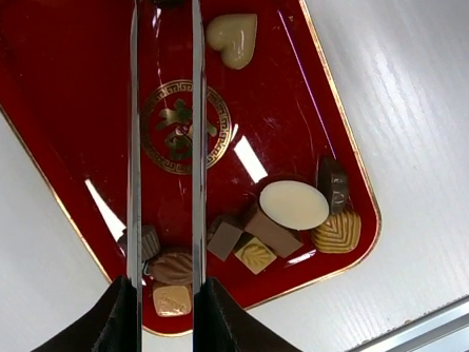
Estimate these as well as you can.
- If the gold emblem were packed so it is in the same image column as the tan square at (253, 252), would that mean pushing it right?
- yes
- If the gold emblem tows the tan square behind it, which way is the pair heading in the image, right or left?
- left
